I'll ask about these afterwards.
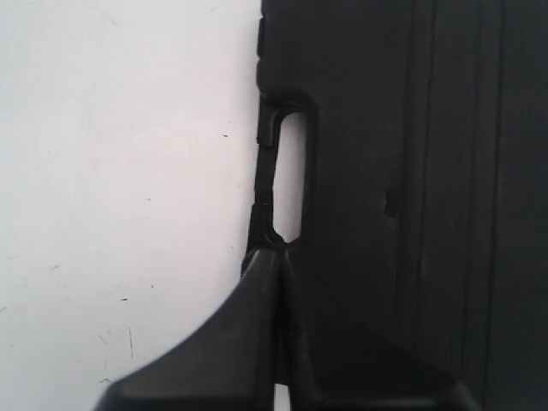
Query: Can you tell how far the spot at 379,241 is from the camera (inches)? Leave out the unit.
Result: 10.2
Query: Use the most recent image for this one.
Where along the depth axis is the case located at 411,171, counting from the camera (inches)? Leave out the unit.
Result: 10.1
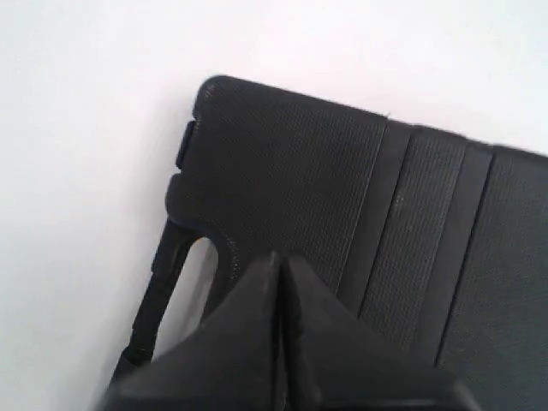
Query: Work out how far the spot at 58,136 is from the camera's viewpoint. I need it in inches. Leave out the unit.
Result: 11.2
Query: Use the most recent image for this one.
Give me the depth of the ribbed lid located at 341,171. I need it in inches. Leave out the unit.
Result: 8.0
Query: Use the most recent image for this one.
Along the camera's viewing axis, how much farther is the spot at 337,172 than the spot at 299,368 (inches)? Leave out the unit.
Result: 5.4
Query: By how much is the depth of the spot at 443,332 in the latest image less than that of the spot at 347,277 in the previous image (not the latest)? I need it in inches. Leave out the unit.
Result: 2.8
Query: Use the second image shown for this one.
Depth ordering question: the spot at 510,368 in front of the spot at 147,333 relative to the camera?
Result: Yes
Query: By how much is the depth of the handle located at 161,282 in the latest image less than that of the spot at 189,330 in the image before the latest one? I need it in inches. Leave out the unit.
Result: 4.6
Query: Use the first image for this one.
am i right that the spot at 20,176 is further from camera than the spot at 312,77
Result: Yes
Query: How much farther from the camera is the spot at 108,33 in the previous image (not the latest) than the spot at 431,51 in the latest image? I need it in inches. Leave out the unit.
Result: 4.6
